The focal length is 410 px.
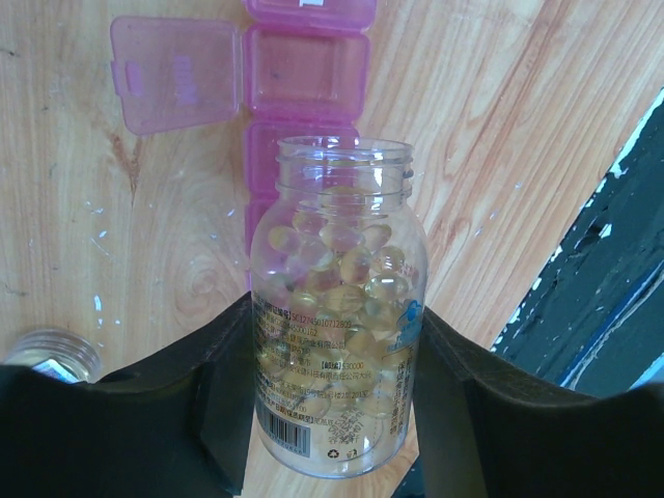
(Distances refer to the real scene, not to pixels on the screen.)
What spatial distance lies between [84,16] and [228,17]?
46 mm

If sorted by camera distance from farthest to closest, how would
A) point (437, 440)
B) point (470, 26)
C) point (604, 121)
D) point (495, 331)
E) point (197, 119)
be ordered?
point (495, 331), point (604, 121), point (470, 26), point (197, 119), point (437, 440)

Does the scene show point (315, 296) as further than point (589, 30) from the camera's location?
No

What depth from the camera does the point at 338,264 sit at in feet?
0.337

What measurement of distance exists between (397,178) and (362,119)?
0.210 ft

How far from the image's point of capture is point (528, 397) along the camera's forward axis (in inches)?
2.49

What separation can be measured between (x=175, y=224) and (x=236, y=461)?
0.338 feet

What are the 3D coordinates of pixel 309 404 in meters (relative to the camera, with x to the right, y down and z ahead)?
(-0.008, 0.041, 0.110)

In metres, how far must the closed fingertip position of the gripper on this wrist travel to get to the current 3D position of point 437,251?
0.071

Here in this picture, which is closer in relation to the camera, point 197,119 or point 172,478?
point 172,478

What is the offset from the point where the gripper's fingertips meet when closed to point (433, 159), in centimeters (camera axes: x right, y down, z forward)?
(4.1, -5.8, 2.3)

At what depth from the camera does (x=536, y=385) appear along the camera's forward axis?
0.072m

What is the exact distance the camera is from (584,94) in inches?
6.52

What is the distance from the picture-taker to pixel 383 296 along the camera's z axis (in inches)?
4.15

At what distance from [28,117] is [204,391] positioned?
13.0 cm

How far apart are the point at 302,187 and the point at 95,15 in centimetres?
9.7

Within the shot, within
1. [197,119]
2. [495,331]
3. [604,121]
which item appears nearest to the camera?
[197,119]

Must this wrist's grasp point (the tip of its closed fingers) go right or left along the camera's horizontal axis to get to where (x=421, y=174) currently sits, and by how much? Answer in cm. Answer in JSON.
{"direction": "right", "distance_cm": 3.7}

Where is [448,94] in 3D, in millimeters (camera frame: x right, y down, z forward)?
(43, -62, 159)

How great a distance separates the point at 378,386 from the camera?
0.112 metres

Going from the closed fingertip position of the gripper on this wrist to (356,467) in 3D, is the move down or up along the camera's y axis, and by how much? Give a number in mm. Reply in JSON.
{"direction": "down", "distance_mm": 44}

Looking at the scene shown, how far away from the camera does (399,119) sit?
16.1 centimetres

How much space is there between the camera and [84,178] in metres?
0.158

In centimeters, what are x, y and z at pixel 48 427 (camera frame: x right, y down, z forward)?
(-3.0, 1.8, 4.2)

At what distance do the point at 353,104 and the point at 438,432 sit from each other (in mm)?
116

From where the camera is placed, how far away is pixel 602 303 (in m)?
0.231

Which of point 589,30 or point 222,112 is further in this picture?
point 589,30
